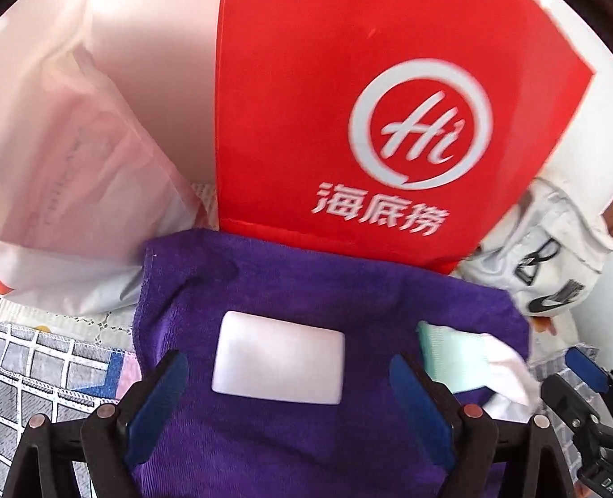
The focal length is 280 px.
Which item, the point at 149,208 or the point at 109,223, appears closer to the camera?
the point at 109,223

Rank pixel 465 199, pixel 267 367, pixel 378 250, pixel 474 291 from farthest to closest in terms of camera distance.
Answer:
pixel 474 291
pixel 378 250
pixel 465 199
pixel 267 367

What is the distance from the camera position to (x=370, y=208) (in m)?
0.18

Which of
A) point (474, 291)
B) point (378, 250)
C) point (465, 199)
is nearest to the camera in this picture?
point (465, 199)

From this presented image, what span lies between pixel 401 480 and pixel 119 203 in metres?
0.27

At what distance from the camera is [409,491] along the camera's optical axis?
13.1 centimetres

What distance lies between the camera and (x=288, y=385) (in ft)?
0.50

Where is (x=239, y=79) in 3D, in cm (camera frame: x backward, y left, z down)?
(-11.6, 3.1, -8.5)

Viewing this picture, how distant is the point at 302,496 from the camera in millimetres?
120

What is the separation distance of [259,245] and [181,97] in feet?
0.51

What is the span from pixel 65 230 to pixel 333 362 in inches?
6.86

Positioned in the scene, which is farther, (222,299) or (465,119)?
(222,299)

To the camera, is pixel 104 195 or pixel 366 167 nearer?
pixel 104 195

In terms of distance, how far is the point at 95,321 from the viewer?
6.65 inches

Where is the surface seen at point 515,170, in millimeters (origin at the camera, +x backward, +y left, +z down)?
(-148, -148, -60)

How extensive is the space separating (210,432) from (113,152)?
6.70 inches

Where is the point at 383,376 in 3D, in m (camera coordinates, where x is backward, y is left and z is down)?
(-0.199, -0.064, 0.101)

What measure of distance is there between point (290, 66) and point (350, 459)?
0.24m

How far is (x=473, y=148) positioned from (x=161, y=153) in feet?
0.65

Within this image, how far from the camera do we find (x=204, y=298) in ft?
0.58

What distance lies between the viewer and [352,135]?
0.14 metres

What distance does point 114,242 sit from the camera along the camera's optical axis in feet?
0.43

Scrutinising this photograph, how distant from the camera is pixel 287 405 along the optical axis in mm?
167
